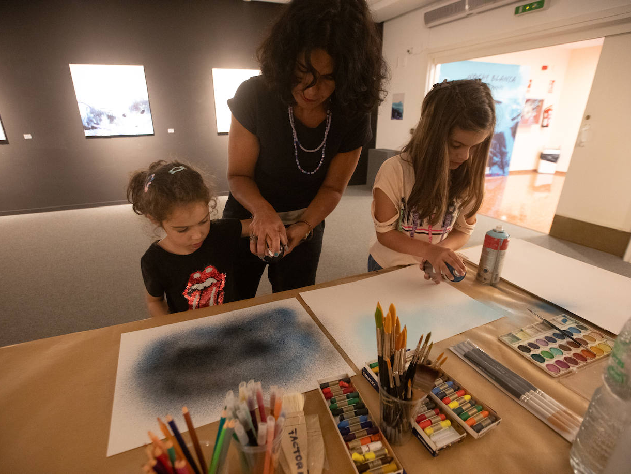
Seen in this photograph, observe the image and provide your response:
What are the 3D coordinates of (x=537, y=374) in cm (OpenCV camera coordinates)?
(43, 27, 65)

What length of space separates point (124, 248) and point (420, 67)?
4.23 meters

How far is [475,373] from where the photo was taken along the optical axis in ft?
2.10

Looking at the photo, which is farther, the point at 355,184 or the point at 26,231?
the point at 355,184

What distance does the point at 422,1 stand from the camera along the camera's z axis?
3.96 meters

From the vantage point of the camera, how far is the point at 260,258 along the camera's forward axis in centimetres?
101

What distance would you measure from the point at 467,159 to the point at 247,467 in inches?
41.3

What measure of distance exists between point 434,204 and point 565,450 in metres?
0.70

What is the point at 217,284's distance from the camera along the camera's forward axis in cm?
104

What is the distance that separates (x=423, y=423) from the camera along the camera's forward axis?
1.69 feet

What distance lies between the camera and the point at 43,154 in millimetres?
3795

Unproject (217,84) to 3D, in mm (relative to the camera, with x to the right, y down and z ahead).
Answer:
(-1309, -2023, 4243)

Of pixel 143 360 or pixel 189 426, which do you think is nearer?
pixel 189 426

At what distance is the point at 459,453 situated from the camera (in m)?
0.49

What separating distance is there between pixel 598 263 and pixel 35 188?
5.91 meters

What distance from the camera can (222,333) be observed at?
2.42 ft

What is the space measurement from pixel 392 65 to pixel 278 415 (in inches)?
214

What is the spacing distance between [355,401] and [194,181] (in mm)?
706

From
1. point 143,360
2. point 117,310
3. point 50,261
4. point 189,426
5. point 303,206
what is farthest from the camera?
point 50,261

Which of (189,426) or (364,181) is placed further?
(364,181)

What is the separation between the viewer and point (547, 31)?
9.94ft

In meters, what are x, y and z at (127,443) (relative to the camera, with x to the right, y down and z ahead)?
(-0.29, 0.32, 0.49)

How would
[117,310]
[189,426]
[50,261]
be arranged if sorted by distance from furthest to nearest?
[50,261]
[117,310]
[189,426]
